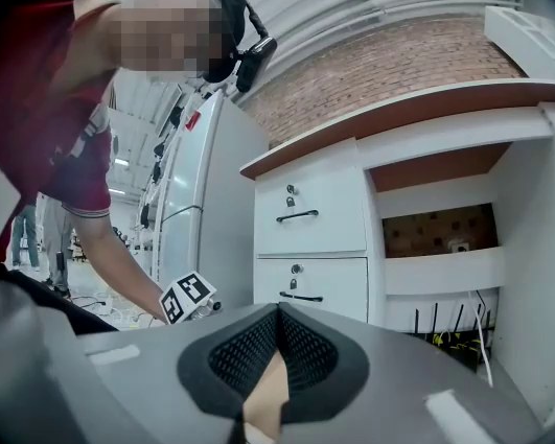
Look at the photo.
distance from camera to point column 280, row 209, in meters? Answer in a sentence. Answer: In this image, the depth of point column 280, row 209 is roughly 0.42 m.
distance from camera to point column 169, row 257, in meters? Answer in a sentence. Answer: In this image, the depth of point column 169, row 257 is roughly 0.79 m.
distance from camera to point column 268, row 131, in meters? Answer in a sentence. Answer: In this image, the depth of point column 268, row 131 is roughly 1.42 m.
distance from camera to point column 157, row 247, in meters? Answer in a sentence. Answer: In this image, the depth of point column 157, row 247 is roughly 0.96 m.
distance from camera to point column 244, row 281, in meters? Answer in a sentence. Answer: In this image, the depth of point column 244, row 281 is roughly 0.85 m.
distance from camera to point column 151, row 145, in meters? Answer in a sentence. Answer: In this image, the depth of point column 151, row 145 is roughly 3.07 m.
